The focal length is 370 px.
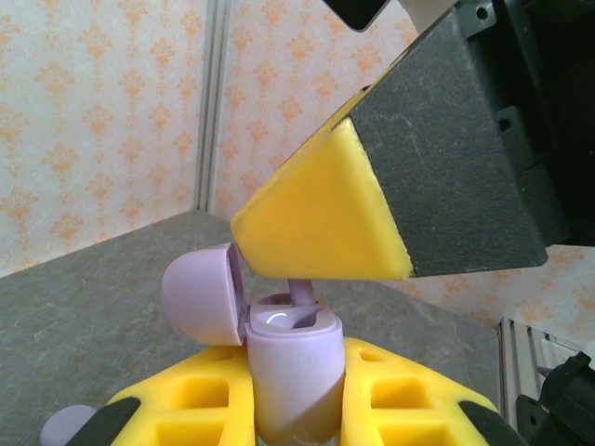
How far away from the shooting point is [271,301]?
88mm

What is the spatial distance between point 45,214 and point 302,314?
67.3 cm

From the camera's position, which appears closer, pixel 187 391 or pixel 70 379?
pixel 187 391

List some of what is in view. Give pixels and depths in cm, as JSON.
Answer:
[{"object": "purple charging case", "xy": [296, 372], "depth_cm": 6.6}, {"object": "purple disc", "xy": [65, 429], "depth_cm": 34.0}]

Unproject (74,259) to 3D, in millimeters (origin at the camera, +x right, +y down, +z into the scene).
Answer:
(-373, 61, 621)

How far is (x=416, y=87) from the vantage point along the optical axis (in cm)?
7.2

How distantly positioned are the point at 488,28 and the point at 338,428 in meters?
0.092

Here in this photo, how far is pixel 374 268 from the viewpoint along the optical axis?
75 millimetres

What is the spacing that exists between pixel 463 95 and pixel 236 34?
32.59 inches

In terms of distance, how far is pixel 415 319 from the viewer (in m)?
0.641

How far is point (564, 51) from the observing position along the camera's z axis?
0.276 ft

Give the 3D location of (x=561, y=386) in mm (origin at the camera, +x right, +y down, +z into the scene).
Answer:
(267, 161, 360)

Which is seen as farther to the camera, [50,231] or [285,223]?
[50,231]

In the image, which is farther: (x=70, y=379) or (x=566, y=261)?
(x=566, y=261)

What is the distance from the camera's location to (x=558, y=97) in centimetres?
8.3

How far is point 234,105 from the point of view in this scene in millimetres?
840

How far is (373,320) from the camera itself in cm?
61.7

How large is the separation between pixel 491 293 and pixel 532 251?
70.9 centimetres
